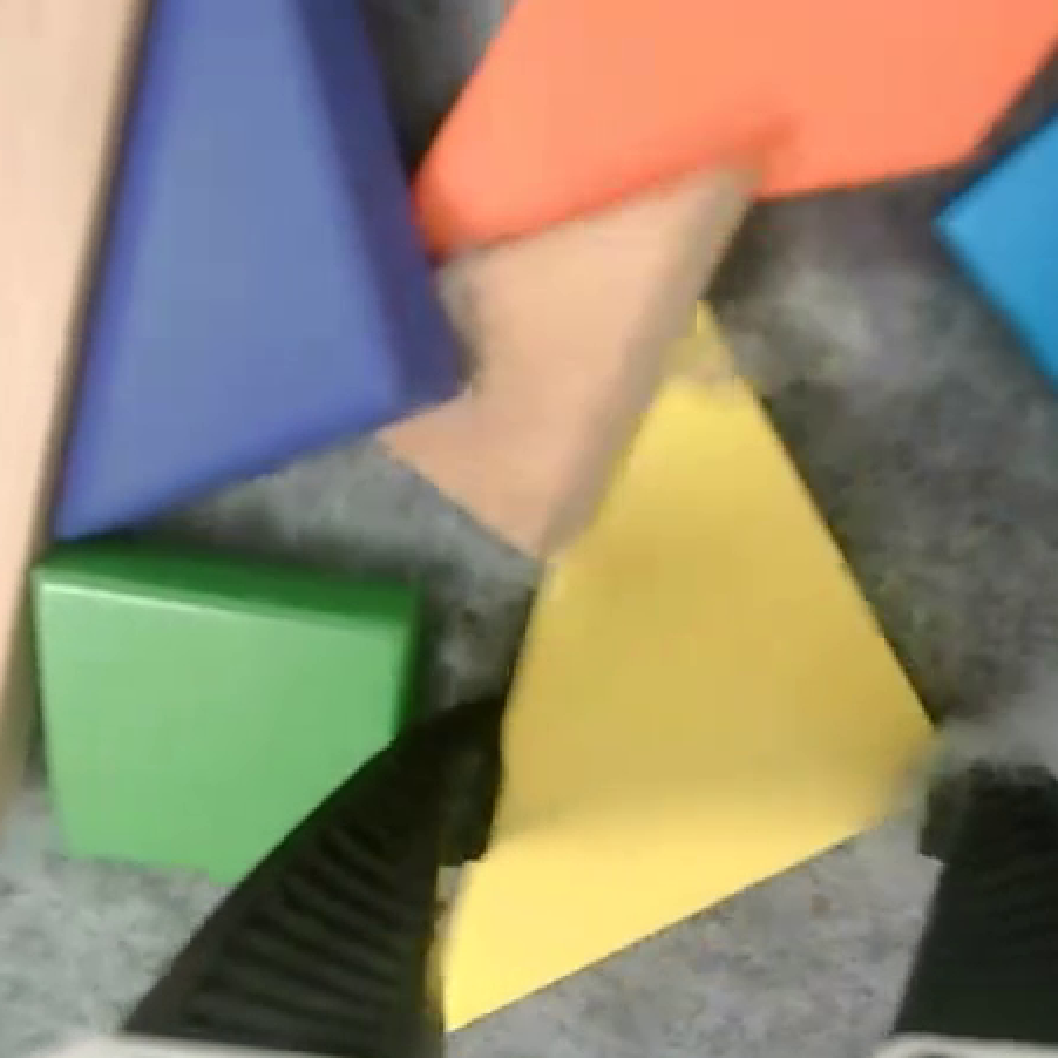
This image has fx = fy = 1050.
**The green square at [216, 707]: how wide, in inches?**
About 1.4 in.

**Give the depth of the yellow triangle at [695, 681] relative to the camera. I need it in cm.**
Somewhere near 10.8 cm.

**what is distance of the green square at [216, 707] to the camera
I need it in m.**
Roughly 0.108 m.

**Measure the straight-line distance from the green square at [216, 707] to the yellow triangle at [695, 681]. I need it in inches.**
Best guess: 1.9 in.

